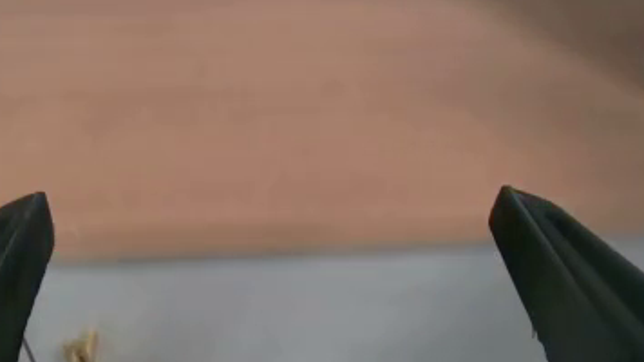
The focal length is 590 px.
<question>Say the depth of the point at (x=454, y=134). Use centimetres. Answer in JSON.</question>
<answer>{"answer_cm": 34.2}</answer>
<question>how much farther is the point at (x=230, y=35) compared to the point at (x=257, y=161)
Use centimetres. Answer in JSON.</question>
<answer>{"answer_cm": 8.8}</answer>
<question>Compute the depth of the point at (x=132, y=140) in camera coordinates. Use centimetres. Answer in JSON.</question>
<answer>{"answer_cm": 31.5}</answer>
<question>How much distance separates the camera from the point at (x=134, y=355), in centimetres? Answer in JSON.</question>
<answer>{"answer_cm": 30.6}</answer>
